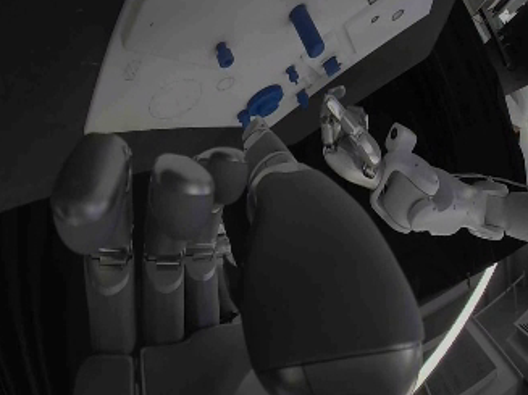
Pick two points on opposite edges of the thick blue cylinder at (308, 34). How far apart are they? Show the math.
Physical size: about 3.9 cm
Opposite edges: (296, 9), (319, 55)
Size in pixels = sqrt((319 - 296)^2 + (55 - 9)^2) = 51 px
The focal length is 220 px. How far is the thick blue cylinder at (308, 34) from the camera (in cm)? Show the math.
Depth = focal length * physical size / size in pixels = 220 * 3.9 / 51 = 16.8 cm
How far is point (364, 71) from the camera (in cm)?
43.6
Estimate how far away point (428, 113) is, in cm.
119.1
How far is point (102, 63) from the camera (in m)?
0.131
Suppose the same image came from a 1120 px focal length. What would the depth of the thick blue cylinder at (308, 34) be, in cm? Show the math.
Depth = focal length * physical size / size in pixels = 1120 * 3.9 / 51 = 85.6 cm
